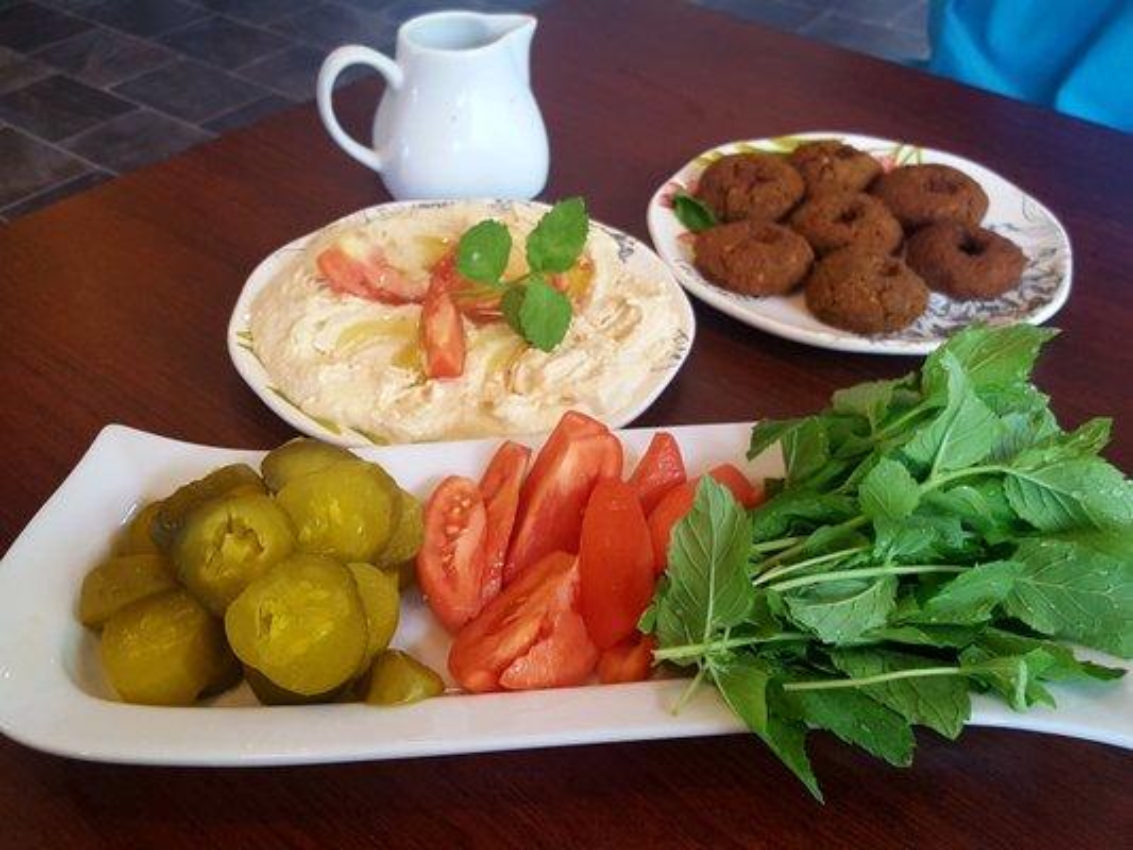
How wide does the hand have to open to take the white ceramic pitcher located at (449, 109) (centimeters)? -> 9.5
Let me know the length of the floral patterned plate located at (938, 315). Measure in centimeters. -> 16.8
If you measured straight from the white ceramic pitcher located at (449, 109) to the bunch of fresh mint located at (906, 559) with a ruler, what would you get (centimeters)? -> 28.6
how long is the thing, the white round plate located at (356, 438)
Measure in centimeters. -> 17.0
